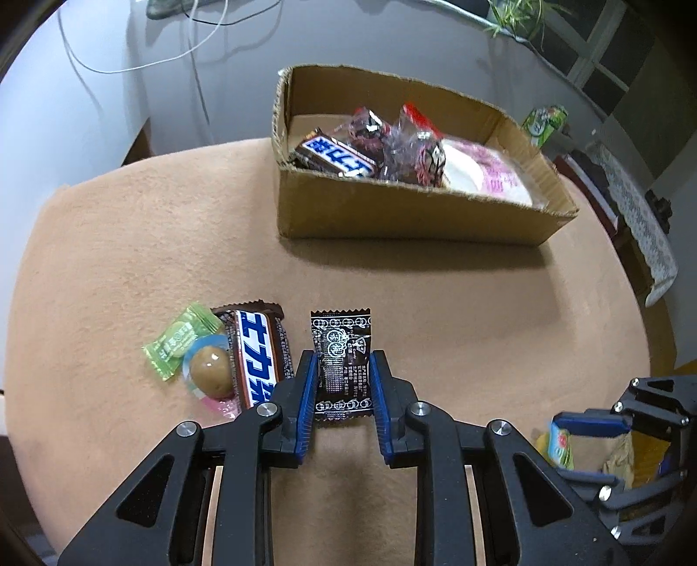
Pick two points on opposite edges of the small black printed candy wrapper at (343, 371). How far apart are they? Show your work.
True size ≈ 5.1 cm
Endpoints: (340, 310), (346, 419)
Size in the image = √((346 - 340)² + (419 - 310)²) = 109 px
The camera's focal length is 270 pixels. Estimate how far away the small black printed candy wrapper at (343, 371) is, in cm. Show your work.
Depth = focal length · true size / size in the image = 270 · 5.1 / 109 = 12.6 cm
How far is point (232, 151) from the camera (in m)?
0.198
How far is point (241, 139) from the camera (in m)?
0.572
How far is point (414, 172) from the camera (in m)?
0.154
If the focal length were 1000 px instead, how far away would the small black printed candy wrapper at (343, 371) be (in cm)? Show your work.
Depth = focal length · true size / size in the image = 1000 · 5.1 / 109 = 46.8 cm
